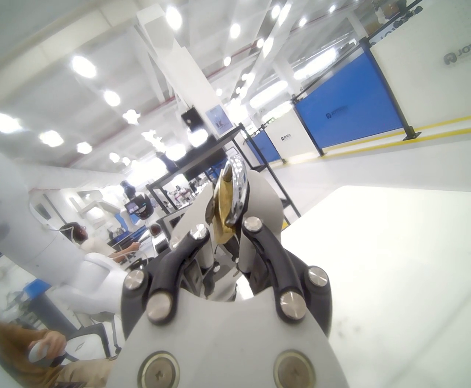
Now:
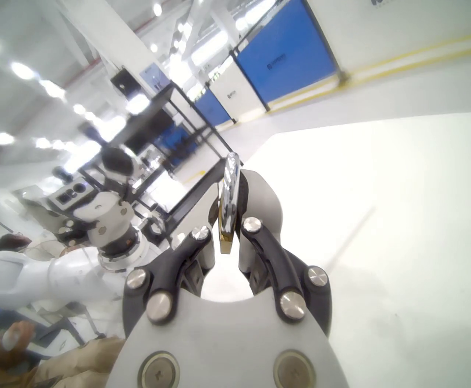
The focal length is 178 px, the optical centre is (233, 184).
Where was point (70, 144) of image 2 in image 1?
[135, 162]
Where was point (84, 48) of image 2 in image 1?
[164, 87]
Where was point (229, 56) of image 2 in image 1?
[287, 103]
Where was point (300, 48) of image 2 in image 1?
[362, 100]
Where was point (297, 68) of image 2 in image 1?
[357, 119]
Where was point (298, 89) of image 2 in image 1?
[356, 138]
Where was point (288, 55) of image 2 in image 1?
[348, 106]
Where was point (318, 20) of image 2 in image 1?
[385, 76]
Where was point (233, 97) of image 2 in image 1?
[287, 140]
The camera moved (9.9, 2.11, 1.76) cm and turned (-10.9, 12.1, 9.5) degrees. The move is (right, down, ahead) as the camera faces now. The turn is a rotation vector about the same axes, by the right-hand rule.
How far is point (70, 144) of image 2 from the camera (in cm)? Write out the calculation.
Same point in image 1: (135, 162)
Lens distortion: too large to triangulate
Depth ≈ 475.2 cm
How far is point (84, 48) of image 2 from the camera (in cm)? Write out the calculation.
Same point in image 1: (164, 87)
Lens distortion: too large to triangulate
Depth ≈ 374.6 cm
